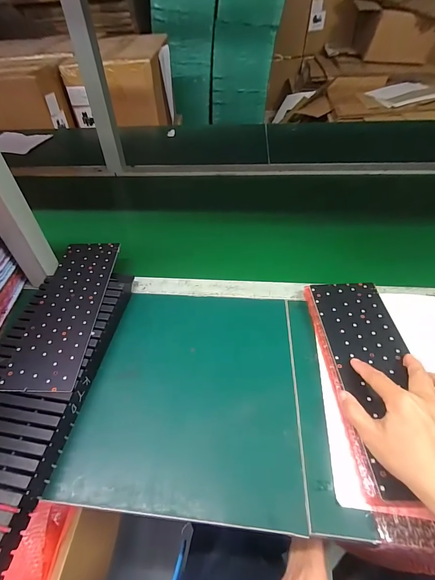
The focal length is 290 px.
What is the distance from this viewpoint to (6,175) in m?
0.384

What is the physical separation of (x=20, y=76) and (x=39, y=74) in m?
0.084

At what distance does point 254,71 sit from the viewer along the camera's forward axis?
2174 millimetres

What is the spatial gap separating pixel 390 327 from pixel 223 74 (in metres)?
2.341

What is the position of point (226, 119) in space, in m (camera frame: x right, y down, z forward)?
(0.049, -1.234, 2.356)

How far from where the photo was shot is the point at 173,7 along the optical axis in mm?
1965

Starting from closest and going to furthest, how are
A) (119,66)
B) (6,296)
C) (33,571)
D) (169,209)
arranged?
1. (6,296)
2. (33,571)
3. (169,209)
4. (119,66)

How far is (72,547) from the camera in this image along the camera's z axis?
1.727ft

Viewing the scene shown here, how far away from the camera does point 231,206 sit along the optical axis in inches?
38.37

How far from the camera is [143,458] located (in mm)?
297

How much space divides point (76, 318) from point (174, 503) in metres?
0.264

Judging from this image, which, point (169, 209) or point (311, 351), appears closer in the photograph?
point (311, 351)

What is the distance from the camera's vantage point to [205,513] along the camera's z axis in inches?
10.43

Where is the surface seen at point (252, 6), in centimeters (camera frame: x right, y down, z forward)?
(18.7, -164.4, 195.9)

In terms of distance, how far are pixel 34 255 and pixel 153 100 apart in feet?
3.583

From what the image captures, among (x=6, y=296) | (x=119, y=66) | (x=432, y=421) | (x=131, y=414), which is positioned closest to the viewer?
(x=432, y=421)

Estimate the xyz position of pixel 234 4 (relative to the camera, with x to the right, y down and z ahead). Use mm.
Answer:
(83, -1663, 1962)

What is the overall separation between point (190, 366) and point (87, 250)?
0.933 ft

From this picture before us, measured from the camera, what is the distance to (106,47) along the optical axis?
1403mm

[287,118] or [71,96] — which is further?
[287,118]

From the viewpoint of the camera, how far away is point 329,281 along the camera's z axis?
1.020 metres

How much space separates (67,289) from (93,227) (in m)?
0.418

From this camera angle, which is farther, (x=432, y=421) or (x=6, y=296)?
(x=6, y=296)
